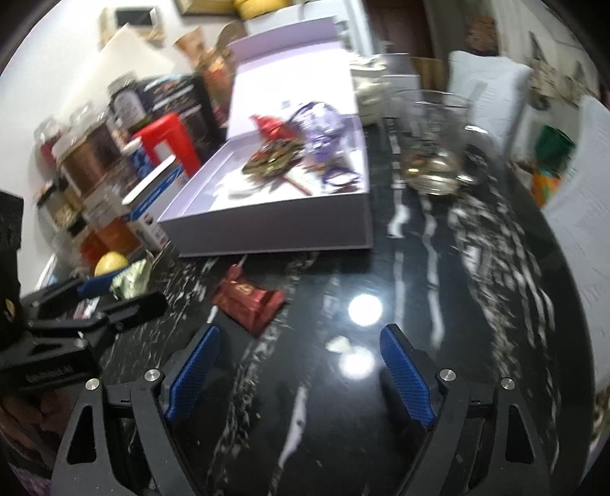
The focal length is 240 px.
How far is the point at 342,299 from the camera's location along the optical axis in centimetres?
18.0

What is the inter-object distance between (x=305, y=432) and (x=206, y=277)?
178 mm

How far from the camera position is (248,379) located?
6.02 inches

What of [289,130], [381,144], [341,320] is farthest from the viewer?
[381,144]

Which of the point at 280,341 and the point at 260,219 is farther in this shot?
the point at 260,219

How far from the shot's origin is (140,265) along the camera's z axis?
0.502 feet

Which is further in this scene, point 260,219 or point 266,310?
point 260,219

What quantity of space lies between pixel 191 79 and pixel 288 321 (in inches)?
18.98

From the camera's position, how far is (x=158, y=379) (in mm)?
66

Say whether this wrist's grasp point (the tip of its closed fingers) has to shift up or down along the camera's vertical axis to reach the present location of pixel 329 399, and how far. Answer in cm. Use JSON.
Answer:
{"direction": "down", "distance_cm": 5.3}

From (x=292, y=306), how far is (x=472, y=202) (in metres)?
0.232

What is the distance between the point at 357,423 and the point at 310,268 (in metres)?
0.134

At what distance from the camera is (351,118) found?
0.998 feet

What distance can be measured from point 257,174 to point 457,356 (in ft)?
1.039

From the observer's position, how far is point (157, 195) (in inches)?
10.92

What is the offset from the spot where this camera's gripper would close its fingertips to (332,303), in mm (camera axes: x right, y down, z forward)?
(24, -3, 51)

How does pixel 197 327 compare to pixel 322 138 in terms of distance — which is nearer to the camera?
pixel 197 327

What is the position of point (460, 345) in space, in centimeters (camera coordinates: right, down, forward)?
(11.2, 5.9, 12.8)

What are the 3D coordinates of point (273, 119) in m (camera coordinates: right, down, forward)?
(-0.039, -0.205, 0.296)

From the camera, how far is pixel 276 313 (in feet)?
0.611

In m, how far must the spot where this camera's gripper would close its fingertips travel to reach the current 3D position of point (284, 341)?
0.047

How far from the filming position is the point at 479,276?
156 millimetres

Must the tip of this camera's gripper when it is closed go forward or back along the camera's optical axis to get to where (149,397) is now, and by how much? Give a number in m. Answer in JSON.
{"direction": "back", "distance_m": 0.073}

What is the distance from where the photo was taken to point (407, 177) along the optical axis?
0.249 meters

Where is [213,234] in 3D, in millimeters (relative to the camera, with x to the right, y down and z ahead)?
(-88, -26, 227)

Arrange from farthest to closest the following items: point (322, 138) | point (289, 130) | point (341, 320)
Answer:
1. point (289, 130)
2. point (322, 138)
3. point (341, 320)

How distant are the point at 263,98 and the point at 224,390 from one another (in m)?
0.432
